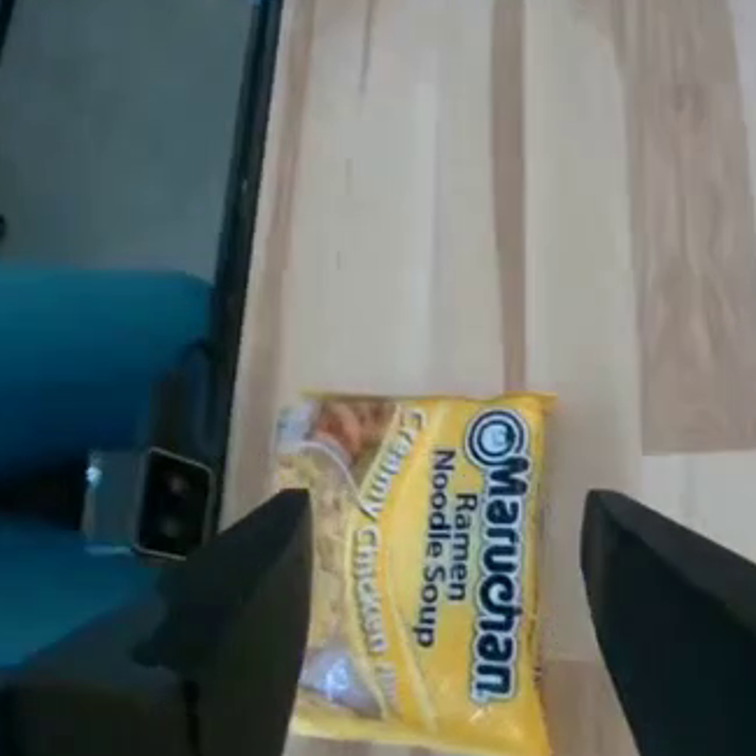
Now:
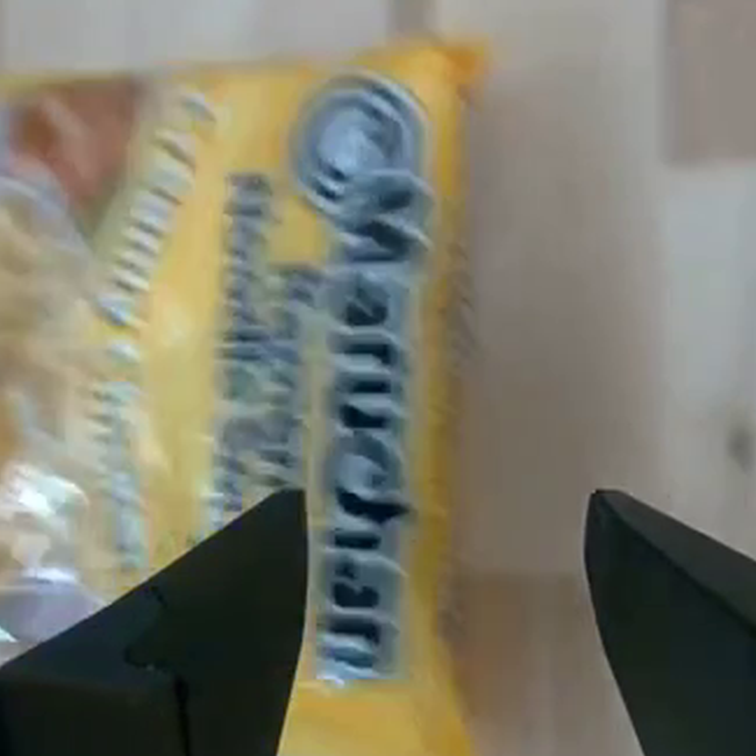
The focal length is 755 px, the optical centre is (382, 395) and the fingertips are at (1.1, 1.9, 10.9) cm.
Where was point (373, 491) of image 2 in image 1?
[504, 602]
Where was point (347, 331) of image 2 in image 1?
[493, 526]
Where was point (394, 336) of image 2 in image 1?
[516, 528]
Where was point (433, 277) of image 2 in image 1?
[532, 502]
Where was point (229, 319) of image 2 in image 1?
[433, 518]
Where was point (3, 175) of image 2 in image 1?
[313, 441]
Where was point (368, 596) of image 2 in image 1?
[499, 655]
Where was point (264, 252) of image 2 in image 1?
[453, 487]
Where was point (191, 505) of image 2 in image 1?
[411, 610]
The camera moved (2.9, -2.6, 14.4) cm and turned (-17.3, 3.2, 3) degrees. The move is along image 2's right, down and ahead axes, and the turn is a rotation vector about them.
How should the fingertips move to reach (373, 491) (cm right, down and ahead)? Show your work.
In image 1: (504, 602)
Lens distortion: small
With the camera's turn undone = (504, 602) rotated by (17.3, -3.2, -3) degrees = (462, 363)
Shift in y = 363 − 491 = -128 px
Pixels from centre = 363 − 395 = -32 px
Depth = (focal length × move down − pixels from centre × move ahead) / shift = (755 × (-2.6) − (-32) × 14.4) / (-128) = (-1963 − (-460.8)) / (-128) = -1502.2 / (-128) = 11.7 cm
Right of the camera = (x − centre x) × depth / focal length = (373 − 382) × 11.7 / 755 = -0.1 cm
Down from the camera = (y − centre y) × depth / focal length = (491 − 395) × 11.7 / 755 = 1.5 cm
From the fingertips = (right, down, depth) − fingertips = (-0.1, 1.5, 11.7) − (1.1, 1.9, 10.9) = (-1.2, -0.4, 0.8) cm
Between the fingers? maybe
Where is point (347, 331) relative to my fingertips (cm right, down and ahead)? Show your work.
In image 1: (493, 526)
Lens distortion: small
With the camera's turn undone = (493, 526) rotated by (17.3, -3.2, -3) degrees = (450, 291)
Shift in x = 450 − 347 = 103 px
Pixels from centre = 450 − 382 = 68 px
Depth = (focal length × move right − pixels from centre × move ahead) / shift = (755 × 2.9 − 68 × 14.4) / 103 = (2189.5 − 979.2) / 103 = 1210.3 / 103 = 11.8 cm
Right of the camera = (x − centre x) × depth / focal length = (347 − 382) × 11.8 / 755 = -0.5 cm
Down from the camera = (y − centre y) × depth / focal length = (331 − 395) × 11.8 / 755 = -1.0 cm
From the fingertips = (right, down, depth) − fingertips = (-0.5, -1.0, 11.8) − (1.1, 1.9, 10.9) = (-1.6, -2.9, 0.9) cm
Between the fingers? no
